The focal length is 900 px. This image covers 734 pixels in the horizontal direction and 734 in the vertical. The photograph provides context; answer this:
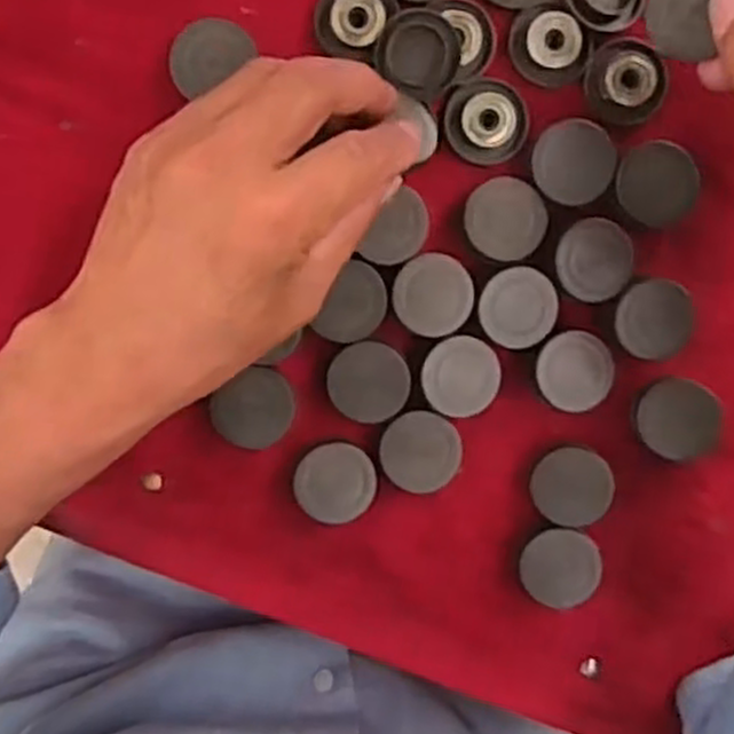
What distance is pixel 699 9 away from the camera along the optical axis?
0.307m

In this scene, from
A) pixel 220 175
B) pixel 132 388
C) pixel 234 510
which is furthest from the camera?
pixel 234 510

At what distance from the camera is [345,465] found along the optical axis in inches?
14.11

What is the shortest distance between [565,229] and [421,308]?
48.8 cm

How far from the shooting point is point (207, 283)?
0.877 feet

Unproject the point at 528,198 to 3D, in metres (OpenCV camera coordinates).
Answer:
(0.064, -0.067, 0.357)

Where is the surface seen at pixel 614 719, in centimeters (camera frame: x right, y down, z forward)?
(10.8, 15.4, 39.5)

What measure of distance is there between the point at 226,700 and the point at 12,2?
1.063 feet

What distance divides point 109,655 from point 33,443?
8.96 inches

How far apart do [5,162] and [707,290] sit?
0.291 m

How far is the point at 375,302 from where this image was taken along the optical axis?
35.3 centimetres

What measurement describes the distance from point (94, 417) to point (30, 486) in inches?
1.33

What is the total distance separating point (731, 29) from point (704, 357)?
0.461ft

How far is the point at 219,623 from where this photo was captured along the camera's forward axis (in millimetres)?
482

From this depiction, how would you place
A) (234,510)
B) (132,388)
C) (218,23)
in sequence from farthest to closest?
(234,510) > (218,23) > (132,388)

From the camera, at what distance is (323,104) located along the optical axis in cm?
28.7

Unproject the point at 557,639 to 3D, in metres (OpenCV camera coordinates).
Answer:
(0.081, 0.117, 0.387)

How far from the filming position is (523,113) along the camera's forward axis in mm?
358

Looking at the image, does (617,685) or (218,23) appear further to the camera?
(617,685)

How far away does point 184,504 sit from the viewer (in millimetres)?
379

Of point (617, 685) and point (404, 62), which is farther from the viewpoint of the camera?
point (617, 685)

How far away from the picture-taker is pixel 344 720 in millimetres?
426

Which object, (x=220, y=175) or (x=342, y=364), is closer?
(x=220, y=175)
